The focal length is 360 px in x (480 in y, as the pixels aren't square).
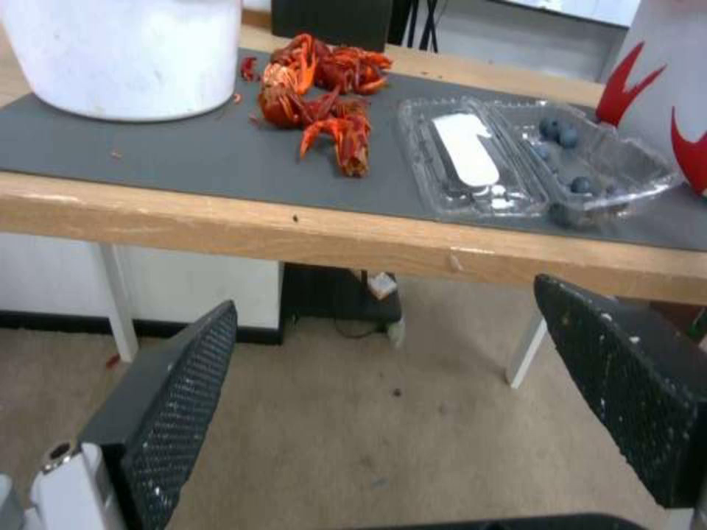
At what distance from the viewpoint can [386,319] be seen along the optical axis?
1.288m

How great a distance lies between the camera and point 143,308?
1.121 metres

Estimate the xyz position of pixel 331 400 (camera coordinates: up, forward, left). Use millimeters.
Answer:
(-303, 1106, 66)

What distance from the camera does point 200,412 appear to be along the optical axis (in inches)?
3.75

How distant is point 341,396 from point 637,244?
0.915 metres

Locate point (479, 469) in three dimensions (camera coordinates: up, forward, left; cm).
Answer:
(-43.7, 103.8, -36.8)

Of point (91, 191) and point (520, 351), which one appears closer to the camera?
point (91, 191)

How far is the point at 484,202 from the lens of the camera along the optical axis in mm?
297

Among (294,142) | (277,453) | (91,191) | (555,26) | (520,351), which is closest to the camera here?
(91,191)

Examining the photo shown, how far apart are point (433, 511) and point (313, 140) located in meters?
0.865

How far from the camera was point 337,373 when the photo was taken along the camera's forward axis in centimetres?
117.2

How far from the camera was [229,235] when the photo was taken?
0.819ft

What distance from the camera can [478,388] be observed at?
4.016 ft

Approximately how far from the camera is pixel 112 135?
0.302 metres

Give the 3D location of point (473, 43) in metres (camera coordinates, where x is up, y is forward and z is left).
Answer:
(1.373, 2.882, -0.976)

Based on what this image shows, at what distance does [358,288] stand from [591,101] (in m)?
0.848

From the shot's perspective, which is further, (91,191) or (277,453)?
(277,453)

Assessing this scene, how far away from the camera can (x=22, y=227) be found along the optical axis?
23.8 cm

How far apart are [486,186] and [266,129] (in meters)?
0.213

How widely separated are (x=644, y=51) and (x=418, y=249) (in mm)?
496

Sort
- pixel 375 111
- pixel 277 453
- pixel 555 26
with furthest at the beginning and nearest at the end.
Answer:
pixel 555 26
pixel 277 453
pixel 375 111

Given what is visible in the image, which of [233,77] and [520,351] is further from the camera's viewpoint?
[520,351]

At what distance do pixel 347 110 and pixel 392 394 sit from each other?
0.894 meters
